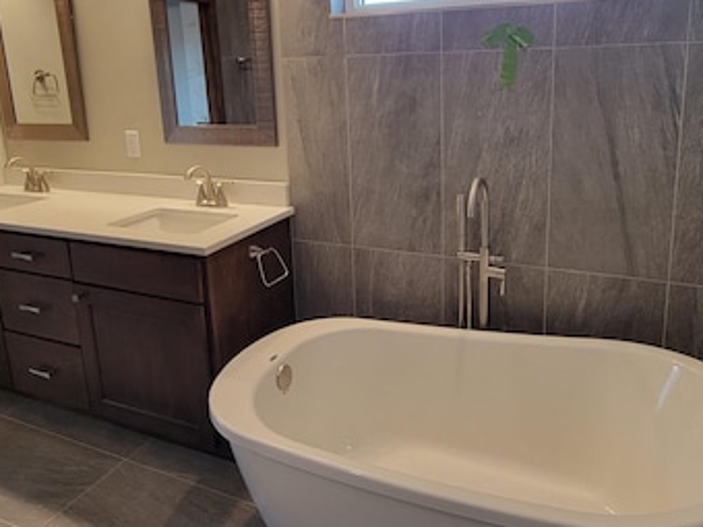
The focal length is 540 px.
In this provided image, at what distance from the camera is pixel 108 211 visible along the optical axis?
2.38 m

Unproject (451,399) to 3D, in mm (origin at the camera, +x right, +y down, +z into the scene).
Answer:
(349, 449, 1921)

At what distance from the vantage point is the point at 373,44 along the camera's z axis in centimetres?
187

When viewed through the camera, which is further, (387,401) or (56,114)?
(56,114)

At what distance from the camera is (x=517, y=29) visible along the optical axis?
64.1 inches

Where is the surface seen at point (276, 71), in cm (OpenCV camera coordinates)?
(-30, -78, 209)

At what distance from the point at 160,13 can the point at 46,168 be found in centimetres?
111

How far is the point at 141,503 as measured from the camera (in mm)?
1977

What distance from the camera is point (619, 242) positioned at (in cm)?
173

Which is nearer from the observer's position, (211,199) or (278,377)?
(278,377)

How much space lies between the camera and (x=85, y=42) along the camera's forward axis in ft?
8.07

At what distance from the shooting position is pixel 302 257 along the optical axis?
228 centimetres

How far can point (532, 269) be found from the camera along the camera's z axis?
189cm

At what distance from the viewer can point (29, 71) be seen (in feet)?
8.72

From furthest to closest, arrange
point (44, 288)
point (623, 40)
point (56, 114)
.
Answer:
point (56, 114) → point (44, 288) → point (623, 40)

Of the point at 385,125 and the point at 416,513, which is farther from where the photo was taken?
the point at 385,125

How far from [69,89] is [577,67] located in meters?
2.30

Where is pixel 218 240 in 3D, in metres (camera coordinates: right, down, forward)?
(-0.45, -0.09, 1.88)

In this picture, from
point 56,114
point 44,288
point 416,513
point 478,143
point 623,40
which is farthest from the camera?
point 56,114

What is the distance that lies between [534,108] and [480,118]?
182mm

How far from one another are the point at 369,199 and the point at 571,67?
2.85ft

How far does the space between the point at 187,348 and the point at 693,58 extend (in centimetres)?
189

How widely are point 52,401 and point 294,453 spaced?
5.26 ft
